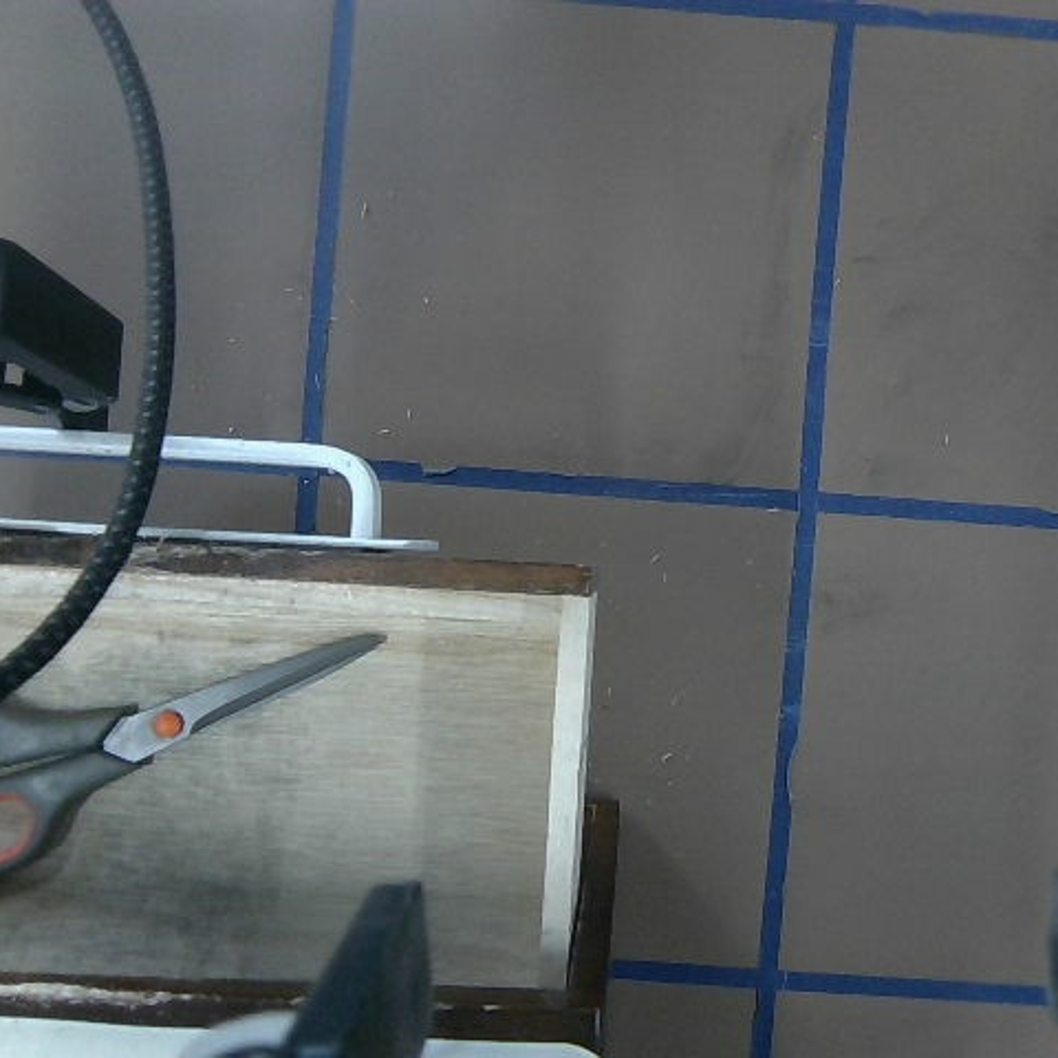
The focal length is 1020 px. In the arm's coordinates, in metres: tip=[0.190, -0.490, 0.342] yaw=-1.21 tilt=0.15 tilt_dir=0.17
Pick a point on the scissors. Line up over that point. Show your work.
Scissors: pixel (12, 816)
Spot straight below the gripper: (668, 677)
Offset right in the image ≈ -0.238 m
Offset up in the image ≈ -0.029 m
Image right, in the arm's axes = (cos(yaw), sin(yaw)) = (cos(-1.21), sin(-1.21)) = (0.353, -0.936)
Image up, in the arm's axes = (-sin(yaw), cos(yaw)) = (0.936, 0.353)
Move = offset right · image right + offset up · image up = -0.238 · (0.353, -0.936) + (-0.029) · (0.936, 0.353) = (-0.111, 0.213) m
Goal = tip + move = (0.190, -0.490) + (-0.111, 0.213) = (0.079, -0.277) m
Distance to move = √((-0.111)² + 0.213²) = 0.240 m
Lined up to begin with (within 0.02 m)? 0.240 ≥ 0.02, so no
